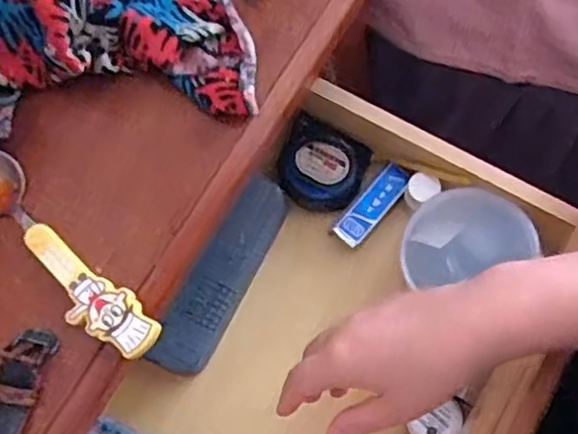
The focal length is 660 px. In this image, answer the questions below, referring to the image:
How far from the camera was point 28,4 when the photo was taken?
38.8cm

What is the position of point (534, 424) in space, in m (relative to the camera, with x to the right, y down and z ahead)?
(0.143, 0.121, 0.363)

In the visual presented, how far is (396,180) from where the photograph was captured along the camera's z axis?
0.513 meters

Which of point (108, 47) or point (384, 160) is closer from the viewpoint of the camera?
point (108, 47)

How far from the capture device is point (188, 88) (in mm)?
409

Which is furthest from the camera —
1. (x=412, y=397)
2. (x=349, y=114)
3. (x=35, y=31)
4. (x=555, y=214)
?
(x=349, y=114)

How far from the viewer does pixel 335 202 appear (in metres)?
0.529

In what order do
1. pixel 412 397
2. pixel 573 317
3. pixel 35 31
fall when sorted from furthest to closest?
pixel 35 31 → pixel 412 397 → pixel 573 317

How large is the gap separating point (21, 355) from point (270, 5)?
25.1cm

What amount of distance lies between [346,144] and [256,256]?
0.115 metres

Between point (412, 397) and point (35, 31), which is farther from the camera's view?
point (35, 31)

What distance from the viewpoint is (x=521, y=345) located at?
12.37 inches

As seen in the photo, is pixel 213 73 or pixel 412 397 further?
pixel 213 73

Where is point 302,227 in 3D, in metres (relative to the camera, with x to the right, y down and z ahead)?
(0.012, 0.009, 0.525)

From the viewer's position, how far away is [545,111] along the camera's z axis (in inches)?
22.80

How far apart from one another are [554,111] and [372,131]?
0.195m

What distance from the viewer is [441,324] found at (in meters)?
0.329

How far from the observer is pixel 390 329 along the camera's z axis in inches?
13.55

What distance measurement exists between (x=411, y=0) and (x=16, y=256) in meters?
0.333

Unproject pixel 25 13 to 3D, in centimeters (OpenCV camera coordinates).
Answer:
(-14.3, -11.1, 39.3)

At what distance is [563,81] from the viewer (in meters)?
0.518

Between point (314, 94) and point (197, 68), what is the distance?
11.3 centimetres

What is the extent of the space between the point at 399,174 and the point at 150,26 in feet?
0.704
